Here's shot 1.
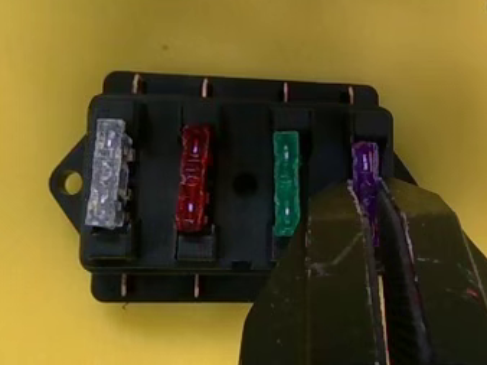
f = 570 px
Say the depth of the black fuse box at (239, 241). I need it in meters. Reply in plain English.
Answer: I'd estimate 0.122 meters.
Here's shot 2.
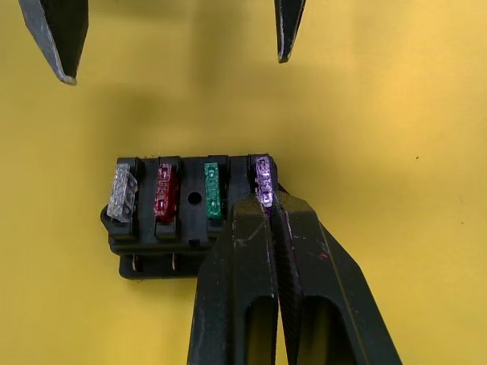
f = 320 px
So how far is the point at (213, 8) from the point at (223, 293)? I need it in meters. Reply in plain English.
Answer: ~0.168 meters
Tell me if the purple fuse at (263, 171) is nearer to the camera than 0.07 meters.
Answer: No.
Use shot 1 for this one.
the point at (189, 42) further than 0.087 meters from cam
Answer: Yes.
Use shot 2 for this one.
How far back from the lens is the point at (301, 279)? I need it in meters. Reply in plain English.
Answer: It's 0.063 meters away.
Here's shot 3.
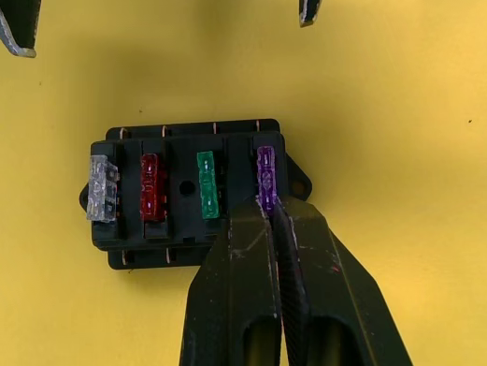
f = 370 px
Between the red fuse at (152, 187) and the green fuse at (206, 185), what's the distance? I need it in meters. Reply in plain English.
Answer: Somewhere around 0.016 meters.
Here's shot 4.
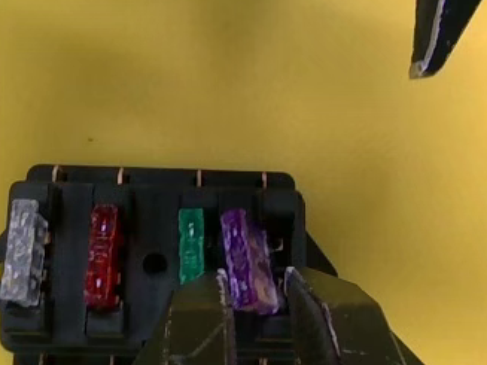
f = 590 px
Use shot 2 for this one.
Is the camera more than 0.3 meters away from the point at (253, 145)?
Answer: No.
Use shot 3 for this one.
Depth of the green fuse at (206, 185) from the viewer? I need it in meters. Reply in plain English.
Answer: Its depth is about 0.110 meters.
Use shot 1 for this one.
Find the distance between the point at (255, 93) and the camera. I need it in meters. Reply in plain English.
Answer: It's 0.129 meters away.
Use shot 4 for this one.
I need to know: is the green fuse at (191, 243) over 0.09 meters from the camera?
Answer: Yes.
